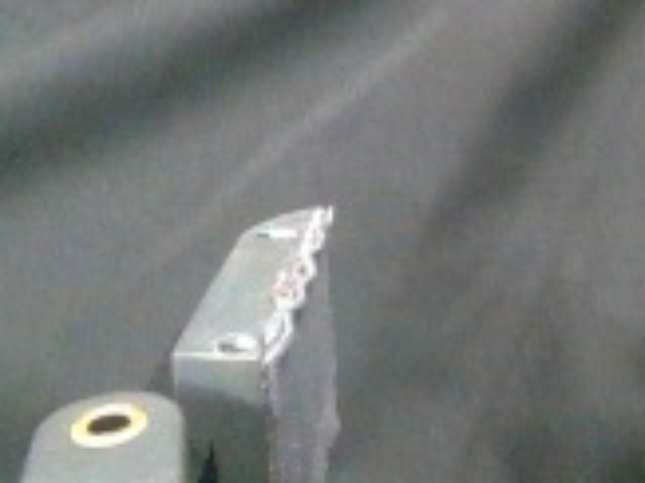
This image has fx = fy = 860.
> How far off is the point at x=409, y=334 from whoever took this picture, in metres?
0.145 m
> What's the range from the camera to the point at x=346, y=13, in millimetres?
183 mm
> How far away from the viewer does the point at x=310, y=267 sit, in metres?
0.091 m
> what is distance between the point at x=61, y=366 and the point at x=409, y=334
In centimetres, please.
6.3 cm
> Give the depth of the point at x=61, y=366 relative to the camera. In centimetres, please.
16.1 cm
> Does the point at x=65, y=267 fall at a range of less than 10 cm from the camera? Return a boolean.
false
